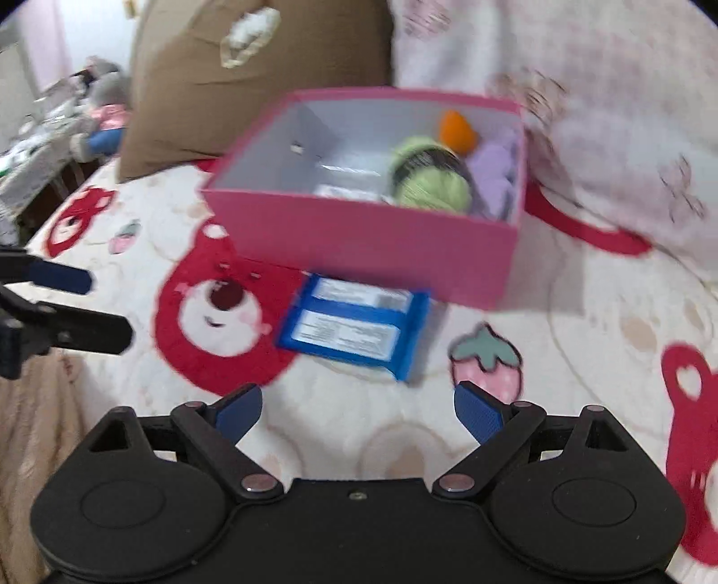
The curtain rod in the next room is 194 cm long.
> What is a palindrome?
A palindrome is a word or phrase that reads the same forwards and backwards.
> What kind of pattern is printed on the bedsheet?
Red bears and strawberries
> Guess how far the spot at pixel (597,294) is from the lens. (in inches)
Around 10.2 inches
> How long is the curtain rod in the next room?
194 cm
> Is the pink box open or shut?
The pink box is open at the top.
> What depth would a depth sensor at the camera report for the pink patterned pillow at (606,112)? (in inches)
Around 9.5 inches
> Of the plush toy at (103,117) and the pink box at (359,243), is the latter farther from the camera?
Nope
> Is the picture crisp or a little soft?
A little soft
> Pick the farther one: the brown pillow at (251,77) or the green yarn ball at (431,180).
The brown pillow
